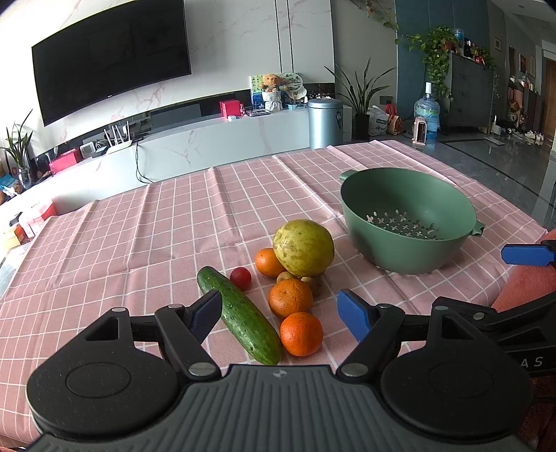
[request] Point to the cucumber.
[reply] 239,314
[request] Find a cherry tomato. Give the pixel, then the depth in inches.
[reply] 240,277, 12.0 inches
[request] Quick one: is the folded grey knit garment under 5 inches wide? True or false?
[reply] I can't answer that: there isn't a folded grey knit garment in the photo.
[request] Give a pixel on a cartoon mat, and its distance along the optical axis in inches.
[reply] I don't see any cartoon mat in this image.
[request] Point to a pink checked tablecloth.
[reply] 138,236
